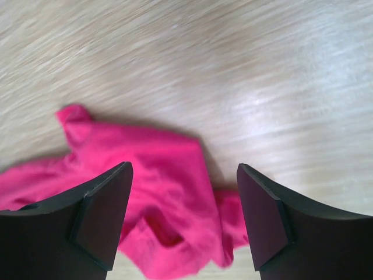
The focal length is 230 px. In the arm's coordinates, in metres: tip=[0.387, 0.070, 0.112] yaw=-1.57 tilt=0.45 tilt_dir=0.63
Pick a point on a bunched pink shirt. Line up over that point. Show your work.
Bunched pink shirt: at (157, 169)
Spot straight below the gripper: (211, 111)
Error right in the picture ~ -0.053 m
Error up in the picture ~ -0.067 m
Picture right, in the arm's axes = (cos(yaw), sin(yaw)) = (cos(-1.57), sin(-1.57)) = (0.001, -1.000)
Picture up, in the arm's axes = (-sin(yaw), cos(yaw)) = (1.000, 0.001)
Move = error right * picture right + error up * picture up = -0.053 * (0.001, -1.000) + (-0.067) * (1.000, 0.001) = (-0.067, 0.053) m
New position = tip + move = (0.387, 0.070) + (-0.067, 0.053) = (0.320, 0.123) m
Length of the move = sqrt((-0.067)**2 + 0.053**2) = 0.085 m
Lined up before the move (within 0.02 m)? 0.085 >= 0.02, so no
